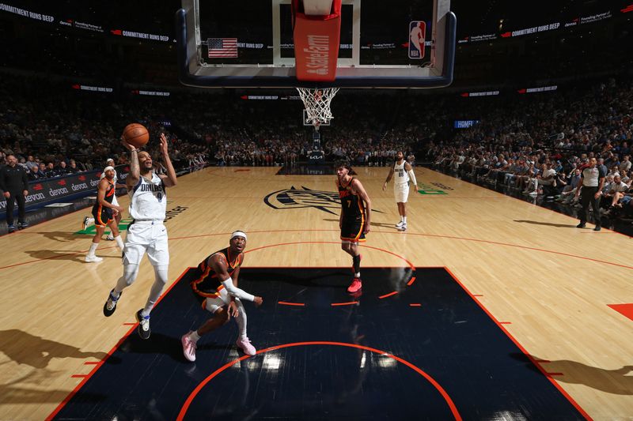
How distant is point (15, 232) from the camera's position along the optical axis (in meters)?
9.12

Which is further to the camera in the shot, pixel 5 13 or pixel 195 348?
pixel 5 13

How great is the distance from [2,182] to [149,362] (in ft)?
24.0

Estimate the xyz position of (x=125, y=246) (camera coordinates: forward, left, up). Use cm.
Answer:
(400, 182, -35)

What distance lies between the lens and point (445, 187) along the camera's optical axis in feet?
54.6

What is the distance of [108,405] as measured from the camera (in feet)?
11.0

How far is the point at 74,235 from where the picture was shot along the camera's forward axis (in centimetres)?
895

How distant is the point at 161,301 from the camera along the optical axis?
5438 millimetres

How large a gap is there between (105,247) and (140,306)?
10.7 ft

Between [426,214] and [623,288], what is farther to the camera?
[426,214]

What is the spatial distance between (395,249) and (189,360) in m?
4.80

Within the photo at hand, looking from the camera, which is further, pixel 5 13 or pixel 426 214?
pixel 5 13

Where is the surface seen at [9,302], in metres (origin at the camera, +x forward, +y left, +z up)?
(5.45, 4.00, -1.19)

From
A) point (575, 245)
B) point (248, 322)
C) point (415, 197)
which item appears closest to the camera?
point (248, 322)

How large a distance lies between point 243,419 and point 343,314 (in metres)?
2.05

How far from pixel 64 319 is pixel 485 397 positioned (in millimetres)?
4616

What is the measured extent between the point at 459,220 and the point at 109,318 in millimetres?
8270

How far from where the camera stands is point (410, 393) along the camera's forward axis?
11.5 ft

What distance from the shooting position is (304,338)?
444 cm

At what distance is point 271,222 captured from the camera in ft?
33.7

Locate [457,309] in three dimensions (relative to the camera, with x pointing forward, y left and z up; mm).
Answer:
(5211, -1755, -1229)

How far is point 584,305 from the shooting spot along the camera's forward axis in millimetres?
5355

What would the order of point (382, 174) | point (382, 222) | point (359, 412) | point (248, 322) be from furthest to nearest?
point (382, 174) > point (382, 222) > point (248, 322) > point (359, 412)
